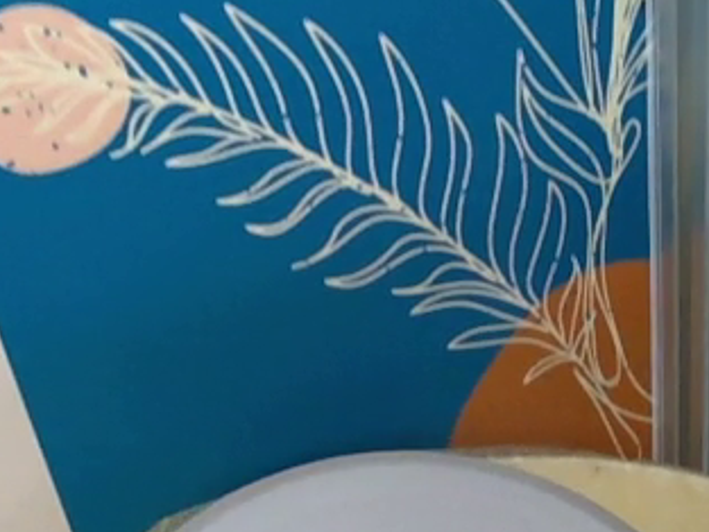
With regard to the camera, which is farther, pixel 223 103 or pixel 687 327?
pixel 687 327

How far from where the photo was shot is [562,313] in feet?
1.203

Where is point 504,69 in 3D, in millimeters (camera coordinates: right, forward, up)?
(54, 320, 71)

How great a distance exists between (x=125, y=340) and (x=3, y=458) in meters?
0.056

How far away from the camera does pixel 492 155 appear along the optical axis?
33.0cm

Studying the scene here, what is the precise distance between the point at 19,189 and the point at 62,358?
2.31 inches

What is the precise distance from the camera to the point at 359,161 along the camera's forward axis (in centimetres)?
31.2

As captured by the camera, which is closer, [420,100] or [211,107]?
[211,107]

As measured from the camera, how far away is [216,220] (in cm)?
30.0

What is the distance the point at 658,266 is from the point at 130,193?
0.220 meters

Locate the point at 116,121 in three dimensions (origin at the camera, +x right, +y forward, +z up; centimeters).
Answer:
(-7.3, 27.8, 4.5)

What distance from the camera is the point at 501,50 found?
1.042ft

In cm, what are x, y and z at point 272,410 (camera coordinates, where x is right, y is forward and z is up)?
(-3.0, 33.2, -5.4)

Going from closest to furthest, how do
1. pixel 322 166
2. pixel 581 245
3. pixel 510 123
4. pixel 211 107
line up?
pixel 211 107, pixel 322 166, pixel 510 123, pixel 581 245

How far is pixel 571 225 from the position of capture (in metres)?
0.354

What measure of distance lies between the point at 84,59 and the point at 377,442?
0.593 ft

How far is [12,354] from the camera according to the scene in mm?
290

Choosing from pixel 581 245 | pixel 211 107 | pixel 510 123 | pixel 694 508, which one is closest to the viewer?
pixel 694 508

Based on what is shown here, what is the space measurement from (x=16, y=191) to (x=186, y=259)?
5.7 centimetres

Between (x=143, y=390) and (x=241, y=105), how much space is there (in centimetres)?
10.4

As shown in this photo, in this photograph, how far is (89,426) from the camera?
308 millimetres

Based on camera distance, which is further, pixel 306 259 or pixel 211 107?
pixel 306 259

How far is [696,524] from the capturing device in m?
0.264
